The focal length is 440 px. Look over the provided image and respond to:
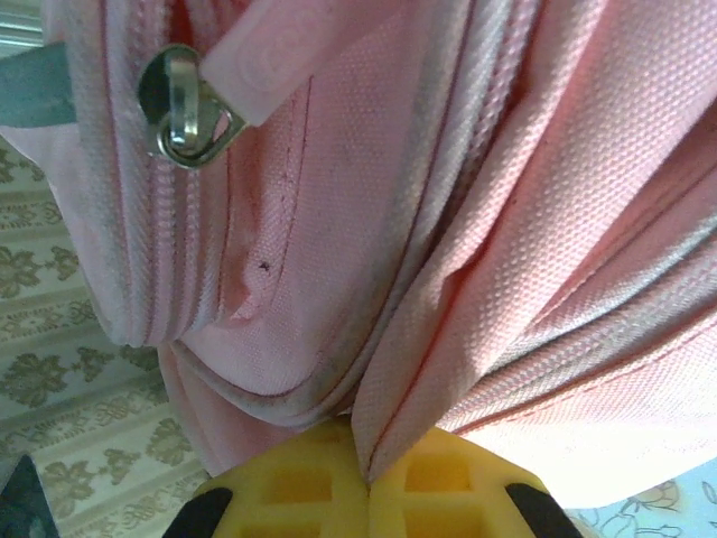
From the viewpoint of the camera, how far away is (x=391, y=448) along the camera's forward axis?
72 mm

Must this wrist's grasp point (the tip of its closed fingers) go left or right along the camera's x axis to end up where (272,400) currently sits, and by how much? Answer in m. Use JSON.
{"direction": "left", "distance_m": 0.019}

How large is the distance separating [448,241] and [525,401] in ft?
0.130

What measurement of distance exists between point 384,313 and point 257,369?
0.037 meters

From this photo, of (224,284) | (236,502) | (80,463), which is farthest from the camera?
(80,463)

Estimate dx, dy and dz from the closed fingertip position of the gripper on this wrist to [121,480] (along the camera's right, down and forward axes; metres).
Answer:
(-0.323, 0.248, 0.486)

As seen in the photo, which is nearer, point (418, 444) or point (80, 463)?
point (418, 444)

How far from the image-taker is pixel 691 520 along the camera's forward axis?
6.24 inches

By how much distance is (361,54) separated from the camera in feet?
0.199

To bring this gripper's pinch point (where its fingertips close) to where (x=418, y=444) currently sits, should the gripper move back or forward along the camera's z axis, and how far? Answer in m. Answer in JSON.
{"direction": "back", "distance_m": 0.017}

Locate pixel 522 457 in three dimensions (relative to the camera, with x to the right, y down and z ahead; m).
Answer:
(0.036, 0.043, 0.098)

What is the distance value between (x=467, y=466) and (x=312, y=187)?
0.169 feet

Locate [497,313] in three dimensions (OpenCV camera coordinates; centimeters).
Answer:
(2.0, 0.6, 6.3)

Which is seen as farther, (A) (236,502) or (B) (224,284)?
(B) (224,284)

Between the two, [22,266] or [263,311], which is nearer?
[263,311]

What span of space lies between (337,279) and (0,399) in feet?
2.111

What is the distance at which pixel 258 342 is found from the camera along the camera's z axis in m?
0.091

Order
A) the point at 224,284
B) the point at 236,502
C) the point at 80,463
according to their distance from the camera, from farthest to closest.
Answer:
1. the point at 80,463
2. the point at 224,284
3. the point at 236,502

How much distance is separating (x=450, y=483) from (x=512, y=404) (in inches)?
0.83

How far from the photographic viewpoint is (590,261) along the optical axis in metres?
0.066

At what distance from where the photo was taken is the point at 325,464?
7.1 centimetres

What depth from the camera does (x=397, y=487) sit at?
0.063 metres

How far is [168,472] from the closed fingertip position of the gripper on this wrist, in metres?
0.642

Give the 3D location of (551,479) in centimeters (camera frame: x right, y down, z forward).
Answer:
(4.8, 5.4, 11.0)

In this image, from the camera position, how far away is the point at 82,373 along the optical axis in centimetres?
57.8

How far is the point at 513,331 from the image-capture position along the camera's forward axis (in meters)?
0.065

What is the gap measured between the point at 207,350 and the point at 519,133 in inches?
3.19
